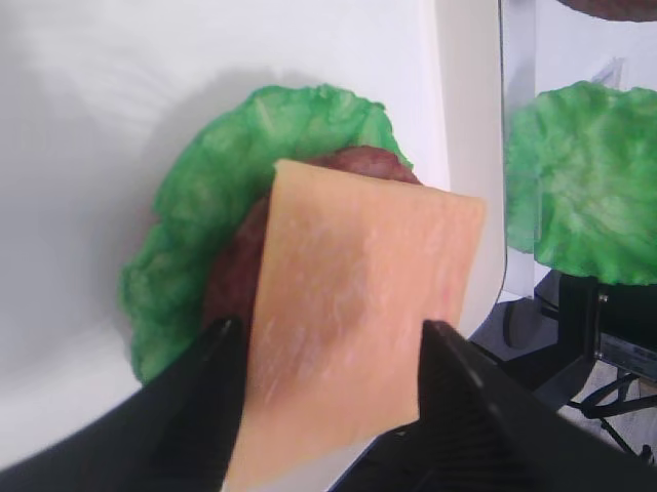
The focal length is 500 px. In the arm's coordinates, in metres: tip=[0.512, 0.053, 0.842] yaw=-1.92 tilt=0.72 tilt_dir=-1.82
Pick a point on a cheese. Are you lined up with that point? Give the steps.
Cheese: at (360, 308)
Where the gripper would land if it went straight down: (306, 323)
Gap right in the picture ≈ 0.017 m
Gap up in the picture ≈ 0.000 m
Picture right, in the arm's axes = (cos(yaw), sin(yaw)) = (cos(-1.92), sin(-1.92)) = (-0.342, -0.940)
Picture up, in the arm's axes = (-sin(yaw), cos(yaw)) = (0.940, -0.342)
Move = gap right × picture right + gap up × picture up = 0.017 × (-0.342, -0.940) + 0.000 × (0.940, -0.342) = (-0.006, -0.016) m
Goal = tip + move = (0.512, 0.053) + (-0.006, -0.016) = (0.506, 0.037) m
Length of the move = √((-0.006)² + (-0.016)²) = 0.017 m
Lined up (within 0.02 m)? 0.017 < 0.02, so yes
